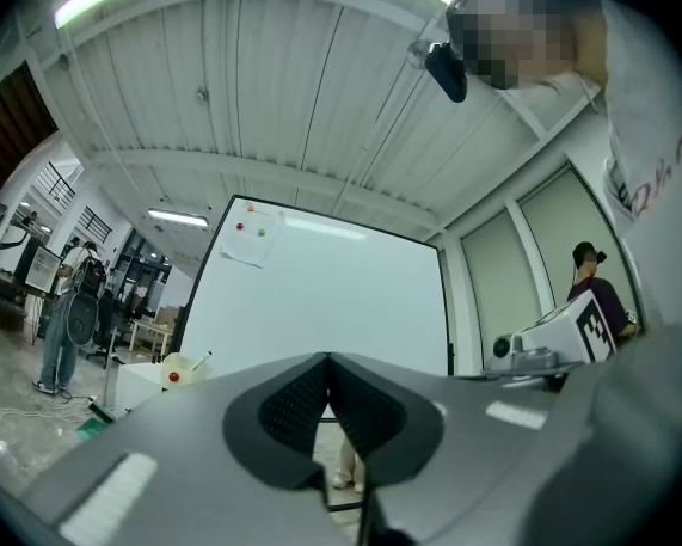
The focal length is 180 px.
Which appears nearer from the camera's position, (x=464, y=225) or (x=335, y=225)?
(x=335, y=225)

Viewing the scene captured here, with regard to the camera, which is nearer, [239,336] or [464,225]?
[239,336]

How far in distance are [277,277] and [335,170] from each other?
162.2cm

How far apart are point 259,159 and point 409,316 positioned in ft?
6.826

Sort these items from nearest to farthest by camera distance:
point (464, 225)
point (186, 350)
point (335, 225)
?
1. point (186, 350)
2. point (335, 225)
3. point (464, 225)

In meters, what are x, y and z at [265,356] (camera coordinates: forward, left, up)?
(0.557, 0.255, -0.289)

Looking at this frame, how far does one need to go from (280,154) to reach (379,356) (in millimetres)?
2012

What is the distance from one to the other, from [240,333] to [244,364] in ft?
0.353

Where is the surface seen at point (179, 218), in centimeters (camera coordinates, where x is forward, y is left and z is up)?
(216.5, 253.8, 86.4)

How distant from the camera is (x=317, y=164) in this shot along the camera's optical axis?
5.707 ft

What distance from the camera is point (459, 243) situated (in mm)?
2118

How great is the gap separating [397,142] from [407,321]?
5.283ft

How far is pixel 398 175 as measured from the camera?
178.7cm

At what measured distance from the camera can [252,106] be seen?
113.7cm

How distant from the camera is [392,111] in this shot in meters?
1.182

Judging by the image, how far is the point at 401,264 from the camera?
2.895 feet

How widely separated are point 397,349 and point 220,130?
235.8 cm

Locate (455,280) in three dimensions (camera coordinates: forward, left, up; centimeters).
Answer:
(200.1, -139.0, -9.2)

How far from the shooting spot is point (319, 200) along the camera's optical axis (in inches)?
86.06

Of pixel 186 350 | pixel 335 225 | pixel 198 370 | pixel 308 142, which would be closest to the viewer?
pixel 198 370

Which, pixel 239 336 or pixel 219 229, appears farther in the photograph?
pixel 219 229

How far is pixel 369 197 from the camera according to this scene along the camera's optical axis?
198.2cm

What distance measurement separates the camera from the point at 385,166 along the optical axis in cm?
171.1
